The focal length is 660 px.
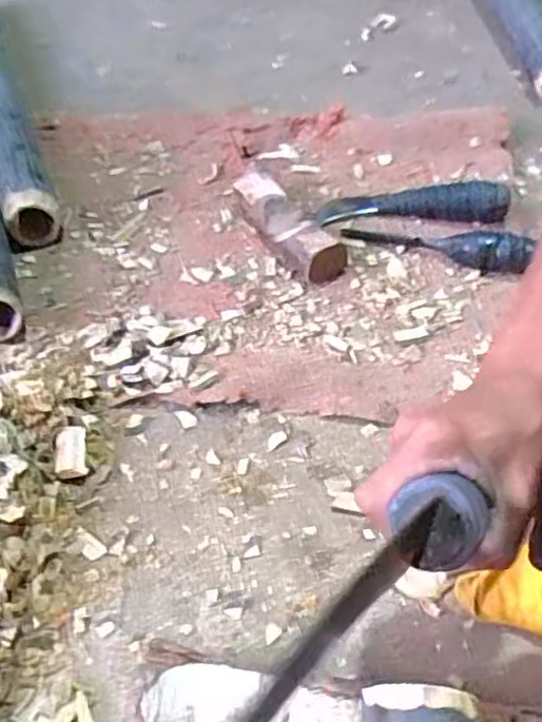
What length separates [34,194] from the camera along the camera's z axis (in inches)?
26.80

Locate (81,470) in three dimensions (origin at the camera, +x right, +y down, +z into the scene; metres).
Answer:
(-0.152, 0.089, 0.527)

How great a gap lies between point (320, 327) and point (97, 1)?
2.756 feet

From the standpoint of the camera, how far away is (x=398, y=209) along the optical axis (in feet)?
2.386

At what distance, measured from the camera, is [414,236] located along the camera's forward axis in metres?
0.700

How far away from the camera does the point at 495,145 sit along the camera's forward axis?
2.581ft

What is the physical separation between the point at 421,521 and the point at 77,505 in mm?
323

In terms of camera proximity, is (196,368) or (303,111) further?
(303,111)

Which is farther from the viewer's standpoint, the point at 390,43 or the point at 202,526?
the point at 390,43

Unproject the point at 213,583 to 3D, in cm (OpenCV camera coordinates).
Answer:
(-4.3, 16.5, 48.3)

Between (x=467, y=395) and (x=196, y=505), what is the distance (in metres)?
0.264

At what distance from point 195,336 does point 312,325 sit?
0.363 feet

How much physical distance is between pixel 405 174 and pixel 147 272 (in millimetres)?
319

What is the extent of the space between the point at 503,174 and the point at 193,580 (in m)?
0.570

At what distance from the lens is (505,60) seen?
2.924 ft

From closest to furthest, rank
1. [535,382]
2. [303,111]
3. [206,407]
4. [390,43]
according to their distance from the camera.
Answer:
[535,382]
[206,407]
[303,111]
[390,43]

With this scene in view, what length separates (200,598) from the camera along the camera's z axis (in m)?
0.475

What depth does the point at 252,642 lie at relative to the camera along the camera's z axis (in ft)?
1.496

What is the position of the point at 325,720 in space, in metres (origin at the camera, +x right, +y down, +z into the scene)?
(0.031, 0.204, 0.366)

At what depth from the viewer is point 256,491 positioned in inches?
20.85

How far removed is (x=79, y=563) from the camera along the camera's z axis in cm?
48.9

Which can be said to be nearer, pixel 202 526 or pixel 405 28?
pixel 202 526

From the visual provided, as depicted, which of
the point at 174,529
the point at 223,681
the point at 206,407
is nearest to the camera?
the point at 223,681
